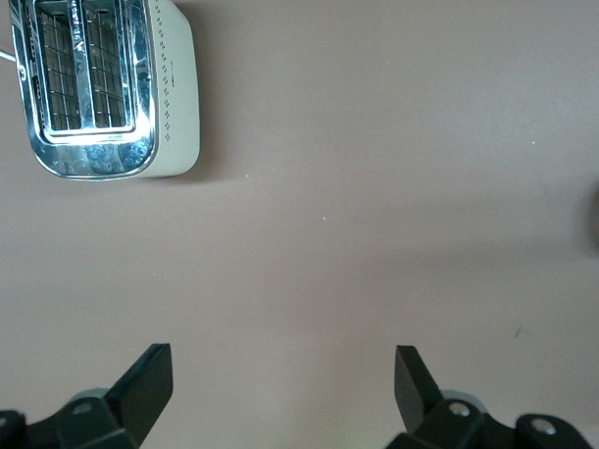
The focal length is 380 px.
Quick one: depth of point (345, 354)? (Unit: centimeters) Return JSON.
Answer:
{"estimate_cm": 63.9}
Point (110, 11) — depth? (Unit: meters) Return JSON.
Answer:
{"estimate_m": 0.433}
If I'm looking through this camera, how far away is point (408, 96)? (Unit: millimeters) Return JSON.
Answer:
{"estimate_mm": 571}
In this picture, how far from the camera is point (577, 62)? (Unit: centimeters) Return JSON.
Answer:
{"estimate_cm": 55.0}
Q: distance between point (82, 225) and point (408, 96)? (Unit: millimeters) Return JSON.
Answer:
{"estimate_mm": 562}
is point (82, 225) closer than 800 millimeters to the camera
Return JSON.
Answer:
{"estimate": true}
